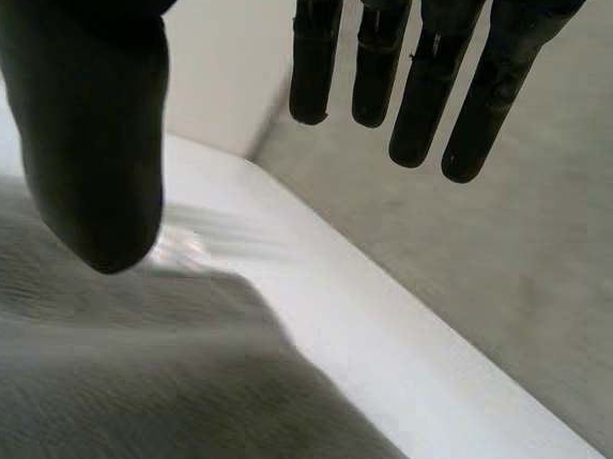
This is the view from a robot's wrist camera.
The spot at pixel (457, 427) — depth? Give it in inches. Depth: 14.3 inches.
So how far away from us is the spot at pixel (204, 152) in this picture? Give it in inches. 30.0 inches from the camera.
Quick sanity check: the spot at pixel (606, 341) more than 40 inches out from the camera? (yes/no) No.
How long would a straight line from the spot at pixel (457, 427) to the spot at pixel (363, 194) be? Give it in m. Estimated: 0.438 metres.
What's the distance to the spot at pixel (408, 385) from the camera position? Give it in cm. Depth: 38.4 centimetres.
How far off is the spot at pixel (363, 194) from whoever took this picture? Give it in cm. 73.4 centimetres from the camera.
